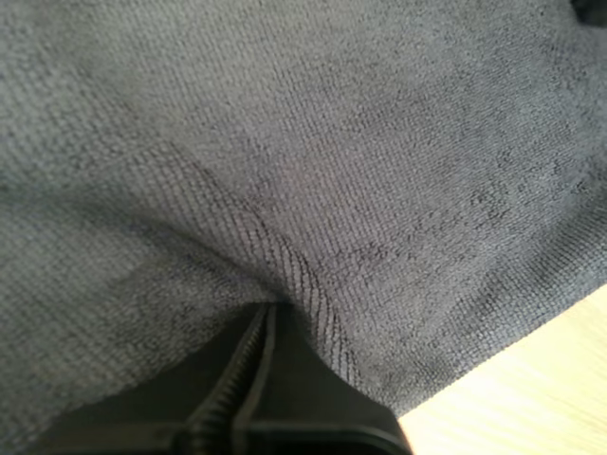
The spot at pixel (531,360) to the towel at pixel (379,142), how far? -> Approximately 11.8 centimeters.
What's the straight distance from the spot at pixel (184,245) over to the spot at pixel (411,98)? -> Approximately 9.8 centimeters.
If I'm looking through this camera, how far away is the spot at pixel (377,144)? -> Looks like 13.5 centimeters.
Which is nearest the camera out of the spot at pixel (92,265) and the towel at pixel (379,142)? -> It's the spot at pixel (92,265).
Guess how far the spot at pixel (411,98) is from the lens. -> Its depth is about 13.8 centimeters.
